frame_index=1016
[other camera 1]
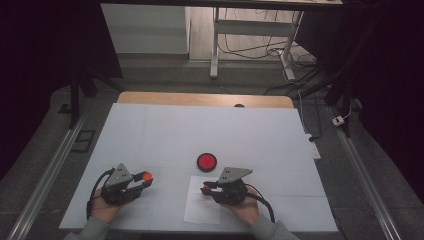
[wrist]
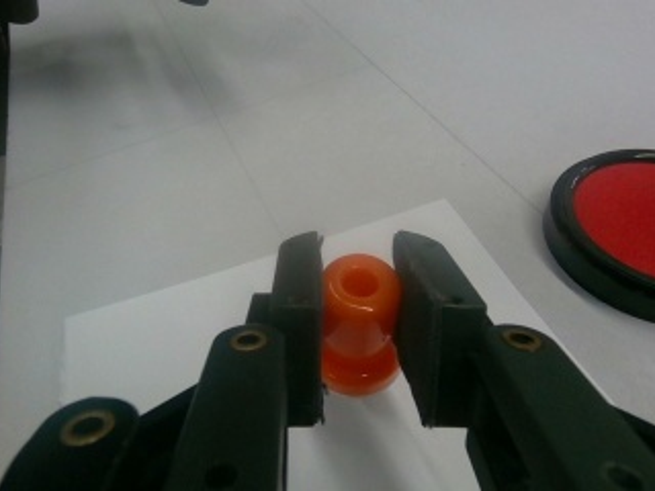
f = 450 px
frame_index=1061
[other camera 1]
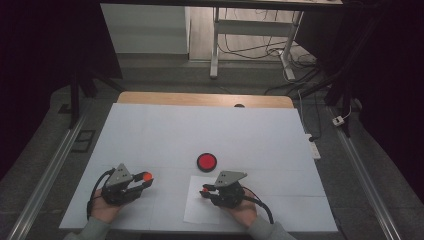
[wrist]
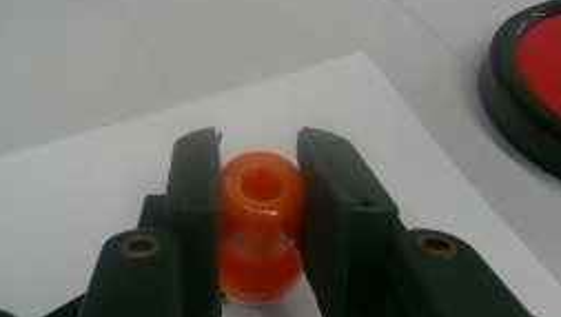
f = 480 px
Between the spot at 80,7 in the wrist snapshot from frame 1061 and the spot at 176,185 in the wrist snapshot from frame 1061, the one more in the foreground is the spot at 176,185 in the wrist snapshot from frame 1061.
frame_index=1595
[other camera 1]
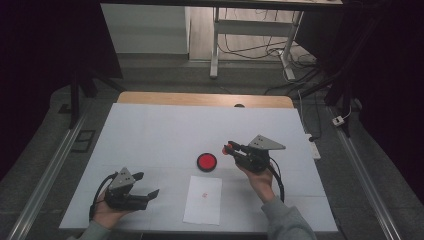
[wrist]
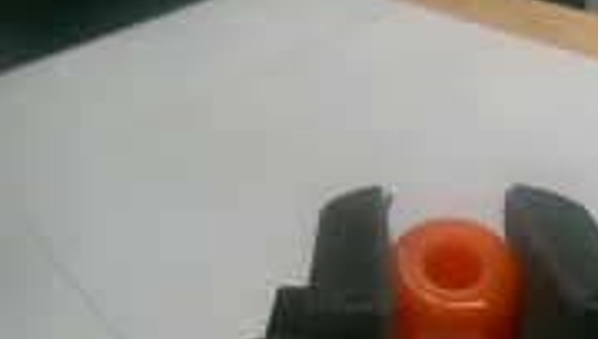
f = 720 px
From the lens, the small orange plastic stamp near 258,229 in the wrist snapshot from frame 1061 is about 90 millimeters away.
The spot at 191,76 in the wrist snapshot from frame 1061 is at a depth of 157 millimeters.
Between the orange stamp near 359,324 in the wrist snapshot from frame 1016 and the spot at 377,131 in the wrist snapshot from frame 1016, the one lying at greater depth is the spot at 377,131 in the wrist snapshot from frame 1016.
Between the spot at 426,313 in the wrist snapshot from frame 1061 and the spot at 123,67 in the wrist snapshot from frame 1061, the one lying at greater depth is the spot at 123,67 in the wrist snapshot from frame 1061.
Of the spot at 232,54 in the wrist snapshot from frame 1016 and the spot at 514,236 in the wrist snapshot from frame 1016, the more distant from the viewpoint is the spot at 232,54 in the wrist snapshot from frame 1016.
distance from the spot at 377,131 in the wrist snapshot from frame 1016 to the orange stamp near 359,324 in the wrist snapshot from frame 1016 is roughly 140 millimeters
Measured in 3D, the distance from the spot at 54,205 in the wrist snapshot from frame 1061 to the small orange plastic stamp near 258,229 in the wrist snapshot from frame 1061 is 69 millimeters.
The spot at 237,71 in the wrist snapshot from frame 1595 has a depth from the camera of 466 millimeters.
